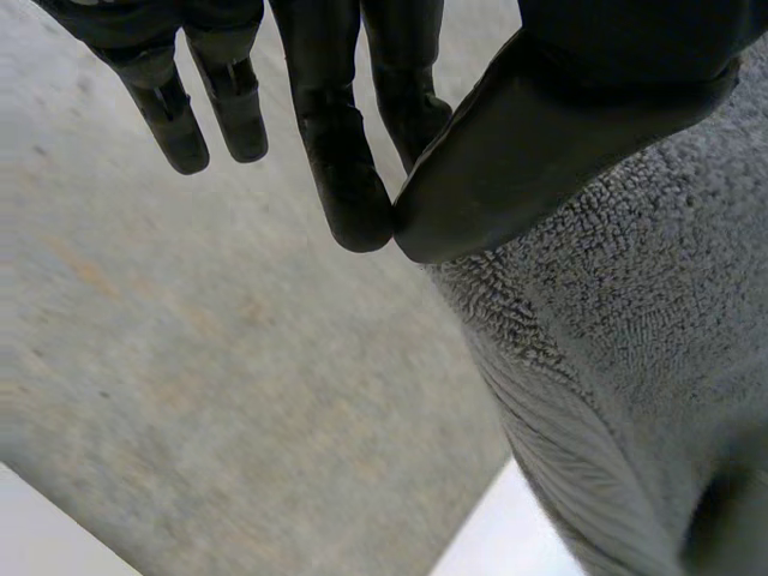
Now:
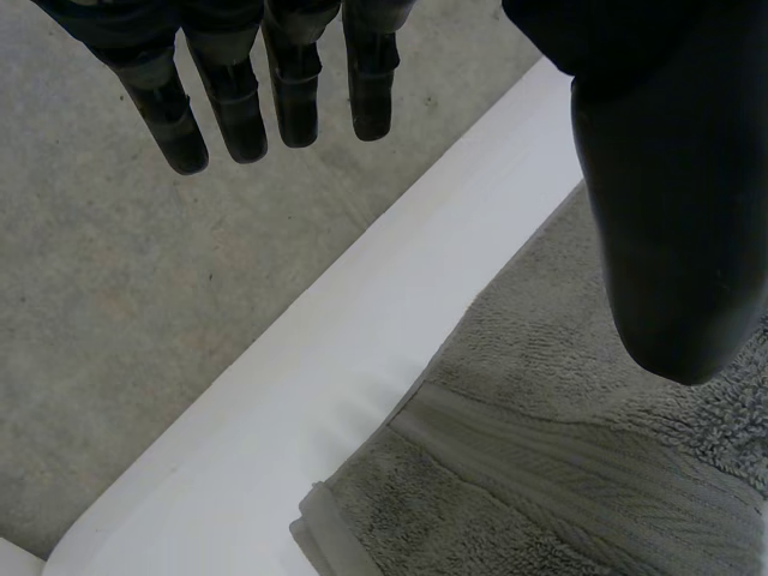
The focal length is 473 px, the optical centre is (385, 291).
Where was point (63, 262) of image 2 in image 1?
[326, 436]
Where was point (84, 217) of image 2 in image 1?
[339, 395]
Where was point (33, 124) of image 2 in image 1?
[298, 326]
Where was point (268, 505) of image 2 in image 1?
out of view
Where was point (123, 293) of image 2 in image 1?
[373, 457]
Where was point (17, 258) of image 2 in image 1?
[294, 438]
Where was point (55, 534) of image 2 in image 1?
out of view
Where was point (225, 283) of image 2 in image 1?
[455, 436]
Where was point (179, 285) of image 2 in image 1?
[417, 443]
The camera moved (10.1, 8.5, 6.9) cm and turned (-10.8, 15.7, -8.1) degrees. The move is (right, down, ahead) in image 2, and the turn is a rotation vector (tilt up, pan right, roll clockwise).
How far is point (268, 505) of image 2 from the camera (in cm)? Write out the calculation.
In image 1: out of view, so can't triangulate
Estimated depth ≈ 34.1 cm
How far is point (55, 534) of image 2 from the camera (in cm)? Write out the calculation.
In image 1: out of view, so can't triangulate
Estimated depth ≈ 54.5 cm
